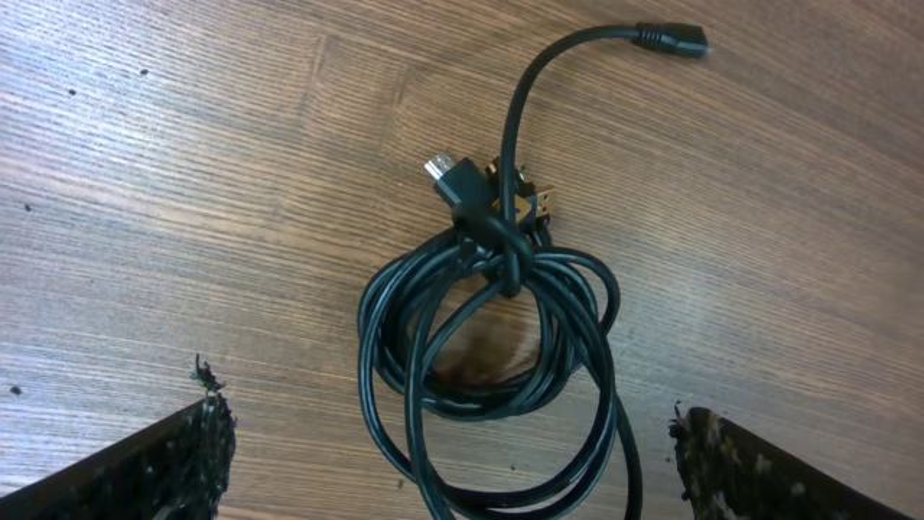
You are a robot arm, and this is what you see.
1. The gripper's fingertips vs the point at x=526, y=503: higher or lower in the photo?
The gripper's fingertips are higher in the photo.
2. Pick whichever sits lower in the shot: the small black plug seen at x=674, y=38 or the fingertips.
The fingertips are lower in the shot.
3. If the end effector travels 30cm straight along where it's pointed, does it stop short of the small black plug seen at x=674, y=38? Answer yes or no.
no
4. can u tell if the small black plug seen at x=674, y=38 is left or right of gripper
The small black plug seen at x=674, y=38 is positioned to the gripper's right.
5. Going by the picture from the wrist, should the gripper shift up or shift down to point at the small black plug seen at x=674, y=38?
In the gripper's camera frame, the direction toward the small black plug seen at x=674, y=38 is up.
